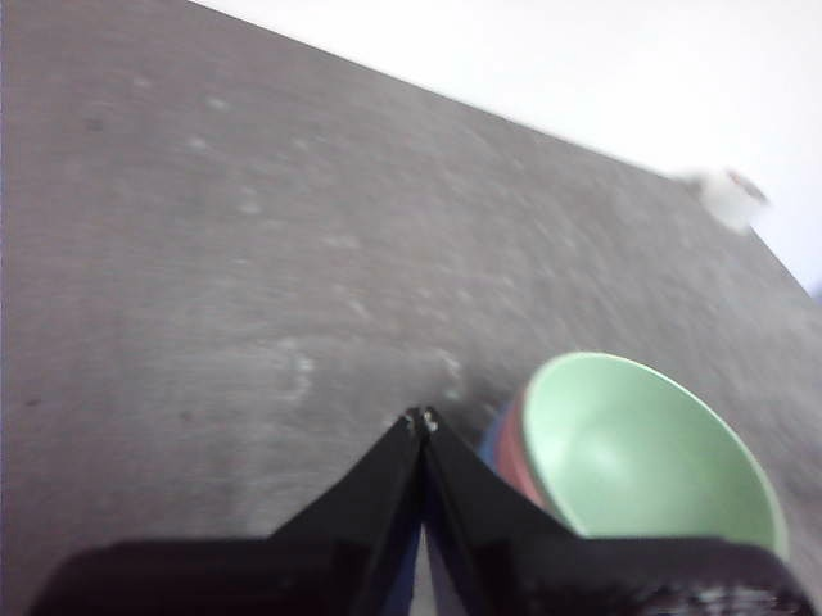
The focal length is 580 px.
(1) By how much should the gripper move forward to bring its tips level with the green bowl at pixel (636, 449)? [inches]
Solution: Around 8.7in to go.
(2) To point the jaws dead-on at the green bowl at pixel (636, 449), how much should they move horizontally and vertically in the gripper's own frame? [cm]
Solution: It's 14.5cm right and 15.5cm down in the gripper's frame.
